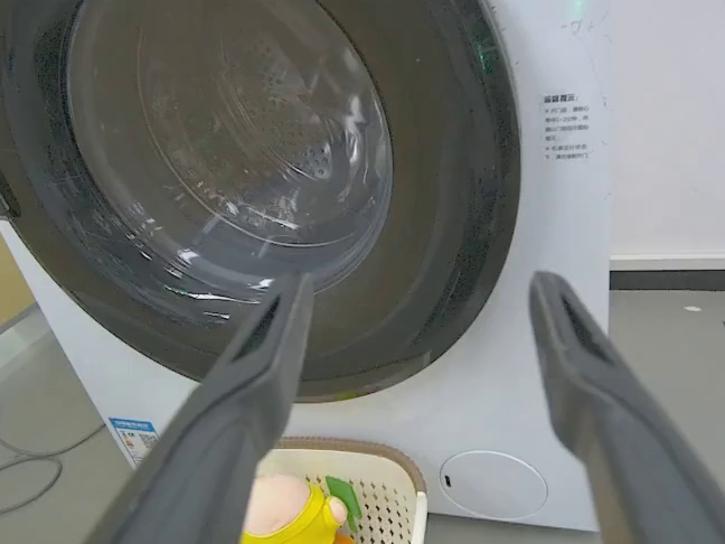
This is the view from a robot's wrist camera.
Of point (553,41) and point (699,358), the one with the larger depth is point (699,358).
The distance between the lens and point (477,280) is 16.3 inches.
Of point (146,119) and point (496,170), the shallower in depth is point (496,170).
